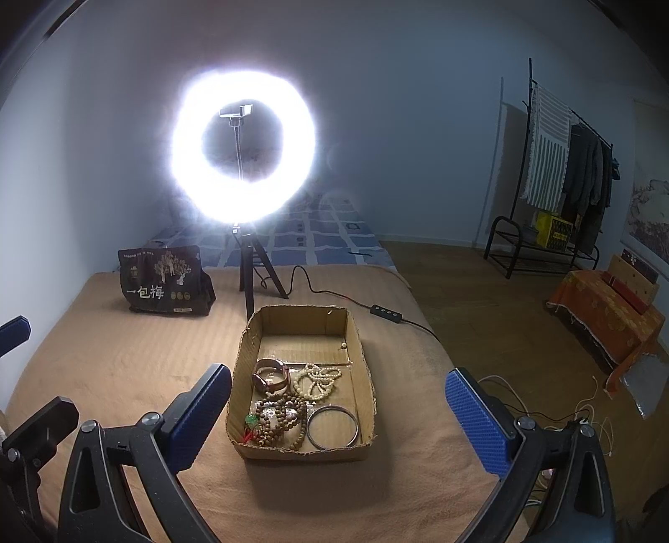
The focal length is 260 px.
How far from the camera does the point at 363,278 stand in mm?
697

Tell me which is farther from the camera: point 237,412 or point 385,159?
point 385,159

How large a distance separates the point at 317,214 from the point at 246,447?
3.857 feet

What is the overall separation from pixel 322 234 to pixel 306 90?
109.9 centimetres

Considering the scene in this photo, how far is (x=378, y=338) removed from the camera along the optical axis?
1.614ft

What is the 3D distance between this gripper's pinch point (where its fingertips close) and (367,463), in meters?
0.241

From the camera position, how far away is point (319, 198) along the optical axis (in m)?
1.592

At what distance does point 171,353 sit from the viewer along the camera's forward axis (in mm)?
402

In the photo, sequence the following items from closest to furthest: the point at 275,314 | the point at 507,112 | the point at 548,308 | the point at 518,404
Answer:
the point at 275,314
the point at 518,404
the point at 548,308
the point at 507,112

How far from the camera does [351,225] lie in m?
1.152

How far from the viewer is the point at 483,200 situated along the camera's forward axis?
1.797 meters

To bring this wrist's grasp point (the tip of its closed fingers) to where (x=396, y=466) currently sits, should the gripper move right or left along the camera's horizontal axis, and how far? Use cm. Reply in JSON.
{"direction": "right", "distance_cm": 7.6}

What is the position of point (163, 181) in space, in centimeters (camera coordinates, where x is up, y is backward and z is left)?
(54.0, -98.3, 86.1)

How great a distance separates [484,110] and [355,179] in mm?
1226

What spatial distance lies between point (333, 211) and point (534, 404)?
4.338ft

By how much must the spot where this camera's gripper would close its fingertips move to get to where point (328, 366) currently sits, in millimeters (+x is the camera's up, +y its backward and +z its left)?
(-90, -287, 16)

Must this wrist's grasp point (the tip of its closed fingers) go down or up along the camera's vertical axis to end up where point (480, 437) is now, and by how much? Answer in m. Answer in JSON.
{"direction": "down", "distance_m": 0.017}

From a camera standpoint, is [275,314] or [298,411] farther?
[275,314]

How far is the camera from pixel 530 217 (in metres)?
1.743

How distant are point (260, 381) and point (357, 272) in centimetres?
45.6

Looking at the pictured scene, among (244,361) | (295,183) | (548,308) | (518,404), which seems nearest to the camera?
(244,361)

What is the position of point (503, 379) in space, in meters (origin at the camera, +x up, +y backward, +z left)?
(-0.342, -0.793, -0.639)

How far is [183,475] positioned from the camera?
0.728 ft

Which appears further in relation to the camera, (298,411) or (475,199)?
(475,199)

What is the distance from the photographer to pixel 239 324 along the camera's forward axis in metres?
0.500

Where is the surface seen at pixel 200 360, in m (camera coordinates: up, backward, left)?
(-0.125, -0.402, 0.243)

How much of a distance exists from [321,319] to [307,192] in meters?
0.923
